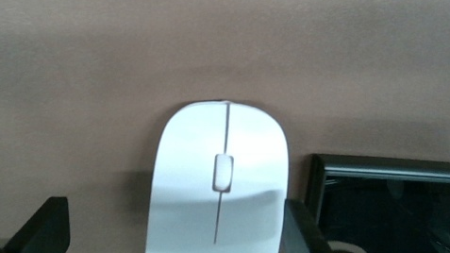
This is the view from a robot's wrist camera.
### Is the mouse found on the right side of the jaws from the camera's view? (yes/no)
Yes

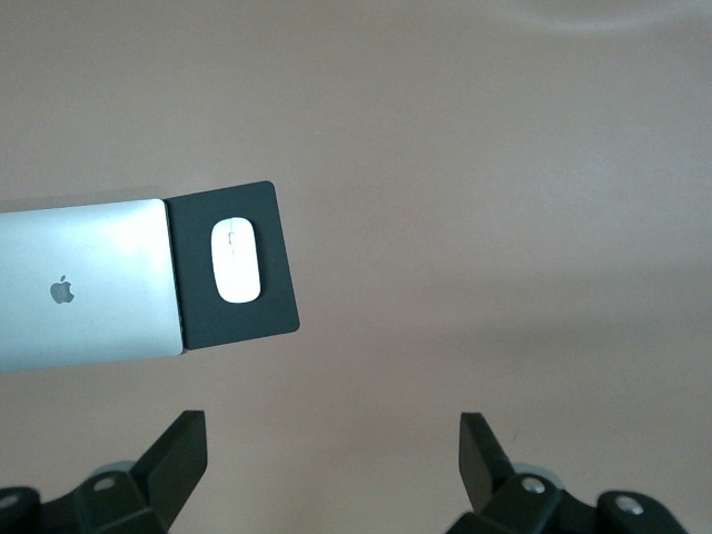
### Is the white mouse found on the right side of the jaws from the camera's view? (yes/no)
No

